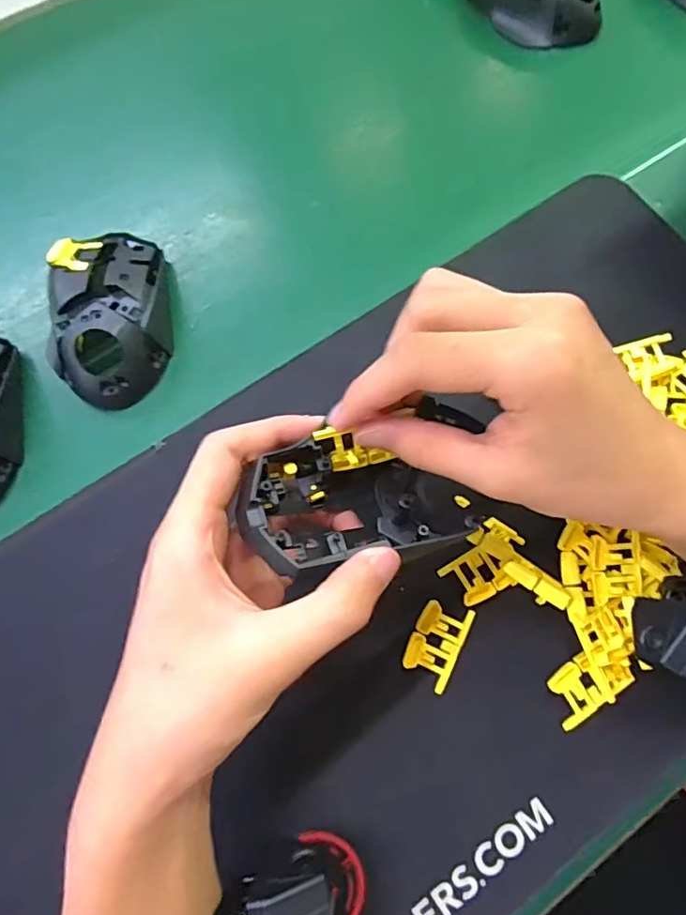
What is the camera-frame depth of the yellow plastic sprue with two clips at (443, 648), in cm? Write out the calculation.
Opposite edges: (472, 610), (436, 694)
Physical size across the view ≈ 4.8 cm
Size in pixels = √((472 - 436)² + (694 - 610)²) = 91 px
Focal length ≈ 550 px
Depth = focal length · physical size / size in pixels = 550 · 4.8 / 91 = 29.0 cm
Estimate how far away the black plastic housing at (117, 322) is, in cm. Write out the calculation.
Opposite edges: (110, 232), (110, 411)
Physical size across the view ≈ 11.1 cm
Size in pixels = 411 - 232 = 179 px
Depth = focal length · physical size / size in pixels = 550 · 11.1 / 179 = 34.1 cm
